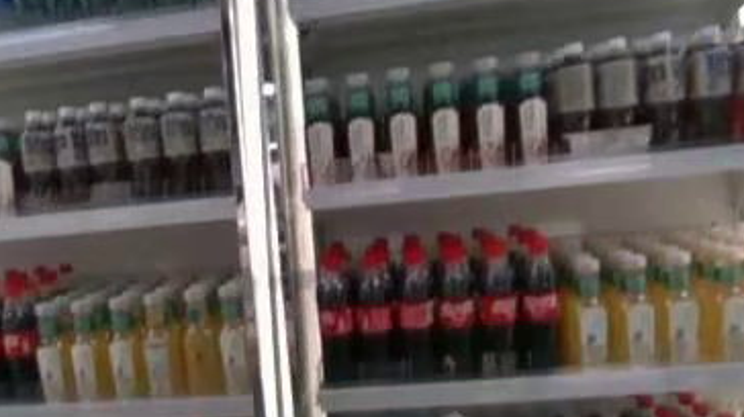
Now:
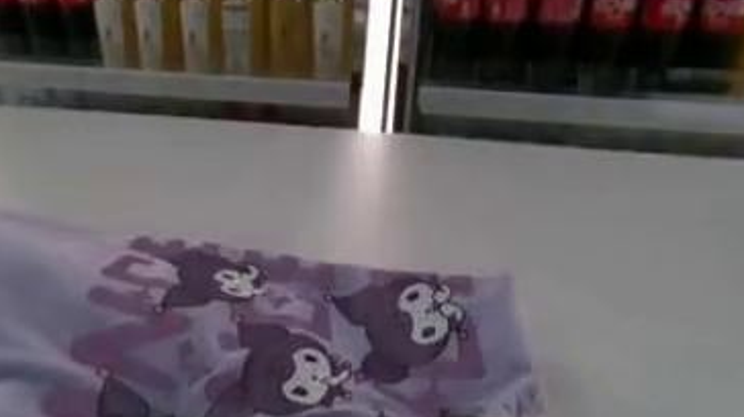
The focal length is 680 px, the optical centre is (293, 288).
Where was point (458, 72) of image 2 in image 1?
[347, 375]
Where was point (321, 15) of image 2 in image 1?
[227, 343]
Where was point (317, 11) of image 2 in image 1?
[223, 340]
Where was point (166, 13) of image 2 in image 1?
[98, 354]
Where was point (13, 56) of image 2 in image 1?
out of view
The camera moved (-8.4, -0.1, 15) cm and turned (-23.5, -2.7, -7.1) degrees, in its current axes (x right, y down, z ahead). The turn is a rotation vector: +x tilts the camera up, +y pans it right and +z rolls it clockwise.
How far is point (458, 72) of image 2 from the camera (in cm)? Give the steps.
In image 1: (347, 375)
Lens distortion: small
Without the rotation = (347, 375) rotated by (23.5, 2.7, 7.1) degrees = (388, 99)
Parallax in x = 388 - 458 = -70 px
Pixels from centre = 388 - 293 = 95 px
Depth = (focal length * move right - pixels from centre * move ahead) / parallax = (680 * (-8.4) - 95 * 15) / (-70) = (-5712 - 1425) / (-70) = -7137 / (-70) = 102.0 cm
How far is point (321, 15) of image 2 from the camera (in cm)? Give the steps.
In image 1: (227, 343)
Lens distortion: small
Without the rotation = (227, 343) rotated by (23.5, 2.7, 7.1) degrees = (268, 49)
Parallax in x = 268 - 321 = -53 px
Pixels from centre = 268 - 293 = -25 px
Depth = (focal length * move right - pixels from centre * move ahead) / parallax = (680 * (-8.4) - (-25) * 15) / (-53) = (-5712 - (-375)) / (-53) = -5337 / (-53) = 100.7 cm
